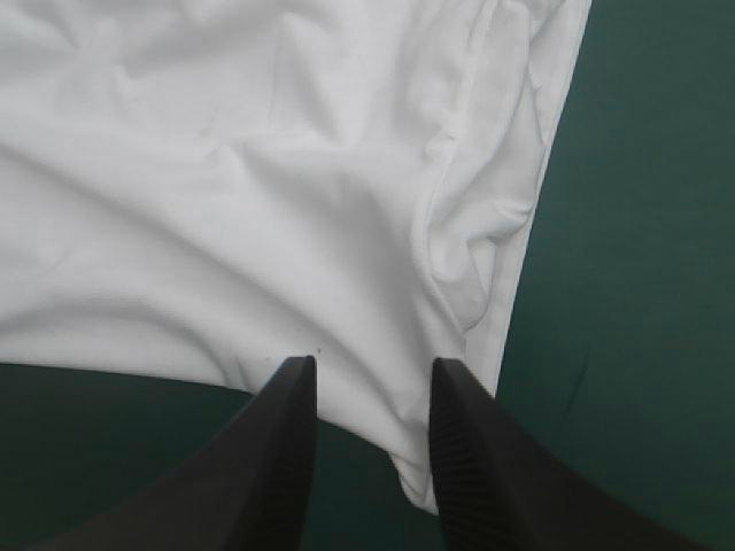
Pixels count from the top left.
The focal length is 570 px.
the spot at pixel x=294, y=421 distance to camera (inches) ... 3.7
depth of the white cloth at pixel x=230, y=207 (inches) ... 11.6
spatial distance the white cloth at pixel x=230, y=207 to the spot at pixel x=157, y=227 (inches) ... 1.7
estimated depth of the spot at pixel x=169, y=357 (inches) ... 12.0
